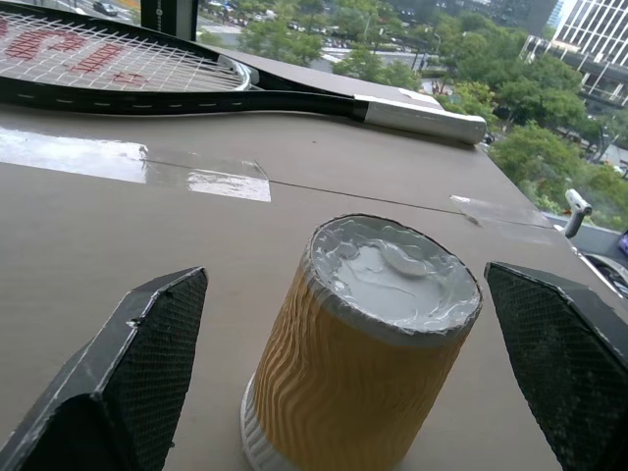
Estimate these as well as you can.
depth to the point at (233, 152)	31.4 cm
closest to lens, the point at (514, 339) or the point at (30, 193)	The point at (514, 339)
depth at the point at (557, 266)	28.8 cm
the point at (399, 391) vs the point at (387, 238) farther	The point at (387, 238)
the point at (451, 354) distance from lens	10.5 cm
